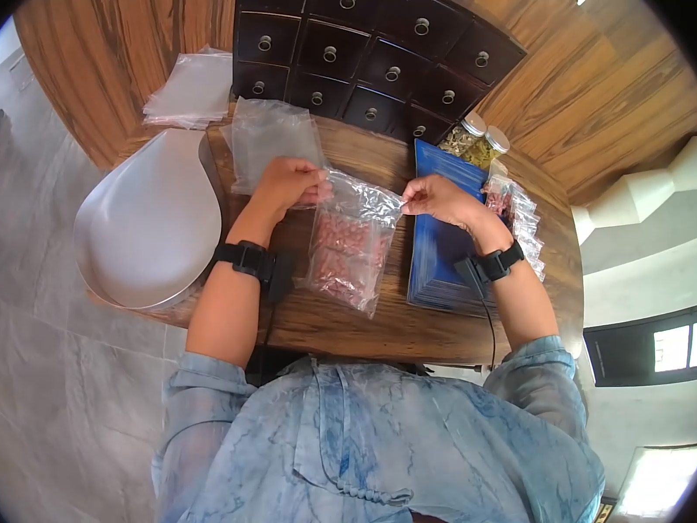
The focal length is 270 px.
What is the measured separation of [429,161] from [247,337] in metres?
0.43

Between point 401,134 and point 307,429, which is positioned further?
point 401,134

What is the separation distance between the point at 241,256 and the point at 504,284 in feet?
1.08

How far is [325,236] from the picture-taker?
364 mm

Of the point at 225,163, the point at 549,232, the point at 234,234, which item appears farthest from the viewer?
the point at 549,232

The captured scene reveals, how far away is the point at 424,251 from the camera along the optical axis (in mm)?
412

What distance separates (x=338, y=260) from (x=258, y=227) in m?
0.12

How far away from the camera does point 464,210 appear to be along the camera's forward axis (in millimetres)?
318

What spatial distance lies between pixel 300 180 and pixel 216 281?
16.7cm

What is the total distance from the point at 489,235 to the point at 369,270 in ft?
0.56

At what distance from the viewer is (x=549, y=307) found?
0.29m

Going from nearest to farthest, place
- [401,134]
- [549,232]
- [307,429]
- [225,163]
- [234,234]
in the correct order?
[307,429] < [234,234] < [225,163] < [401,134] < [549,232]

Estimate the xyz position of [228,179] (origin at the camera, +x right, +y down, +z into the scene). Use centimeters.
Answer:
(-18.0, -12.7, 36.5)

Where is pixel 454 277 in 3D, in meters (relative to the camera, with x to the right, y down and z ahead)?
(0.181, 0.025, 0.431)

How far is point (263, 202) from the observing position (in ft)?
0.98

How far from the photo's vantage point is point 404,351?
1.261ft

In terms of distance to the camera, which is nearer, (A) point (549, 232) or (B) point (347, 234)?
(B) point (347, 234)

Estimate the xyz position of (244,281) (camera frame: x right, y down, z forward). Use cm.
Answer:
(-12.1, 2.3, 29.7)

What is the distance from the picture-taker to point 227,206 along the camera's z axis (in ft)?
1.14

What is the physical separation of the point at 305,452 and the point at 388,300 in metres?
0.27

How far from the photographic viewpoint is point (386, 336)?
15.07 inches

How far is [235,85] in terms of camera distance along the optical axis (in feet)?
1.19
